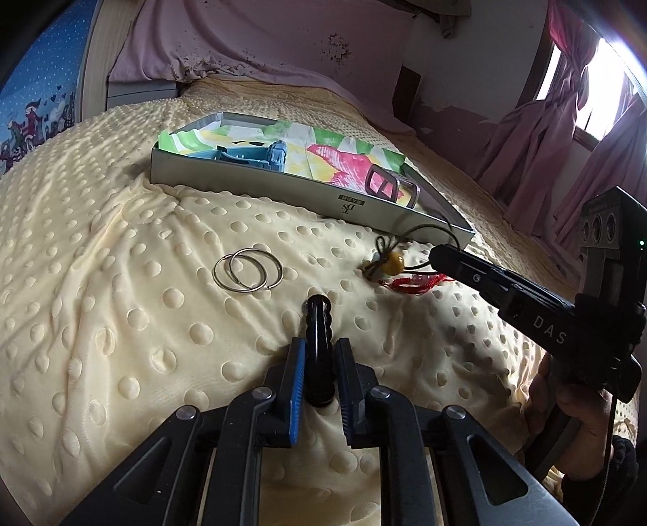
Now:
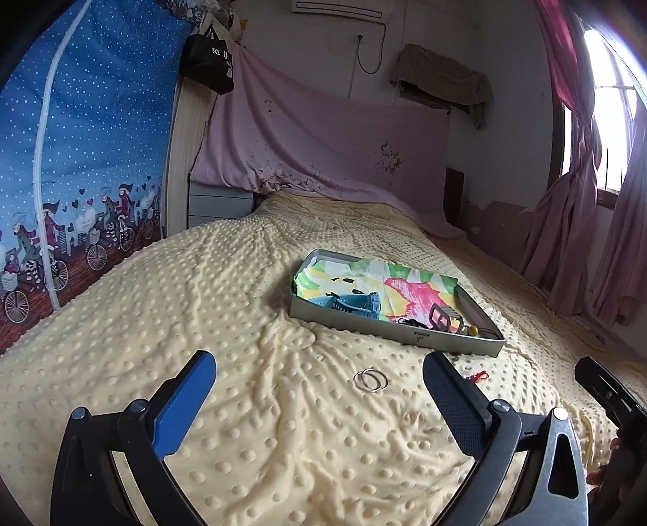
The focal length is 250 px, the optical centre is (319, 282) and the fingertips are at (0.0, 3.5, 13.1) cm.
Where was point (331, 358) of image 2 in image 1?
[182, 232]
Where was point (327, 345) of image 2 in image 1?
[185, 212]
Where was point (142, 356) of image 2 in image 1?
out of view
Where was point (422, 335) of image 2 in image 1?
[352, 202]
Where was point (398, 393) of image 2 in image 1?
[301, 297]
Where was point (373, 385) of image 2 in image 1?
[251, 279]
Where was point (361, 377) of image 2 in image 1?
[230, 263]
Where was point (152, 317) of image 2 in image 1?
out of view
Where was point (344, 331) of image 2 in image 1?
[223, 192]
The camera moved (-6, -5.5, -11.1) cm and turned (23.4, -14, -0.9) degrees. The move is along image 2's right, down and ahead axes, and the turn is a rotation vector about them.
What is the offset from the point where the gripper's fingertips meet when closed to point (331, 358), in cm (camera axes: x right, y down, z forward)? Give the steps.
Match in image 1: (182, 232)
Lens distortion: too large to triangulate
Depth by eye ~ 25.9 cm
Right of the camera ~ 1.3 cm
Down from the camera ~ 8.2 cm
Offset = (right, down, depth) - fingertips = (1.3, 8.2, 25.9) - (0.0, 3.5, 13.1) = (1.3, 4.7, 12.8) cm
Is that point where the fingertips would close? no
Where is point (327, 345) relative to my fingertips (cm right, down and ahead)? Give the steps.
Match in image 1: (185, 212)
Lens distortion: too large to triangulate
Depth by eye ~ 27.9 cm
Right of the camera ~ 0.9 cm
Down from the camera ~ 7.3 cm
Offset = (right, down, depth) - fingertips = (0.9, 7.3, 27.9) - (0.0, 3.5, 13.1) = (0.9, 3.8, 14.8) cm
Is that point where the fingertips would close? no
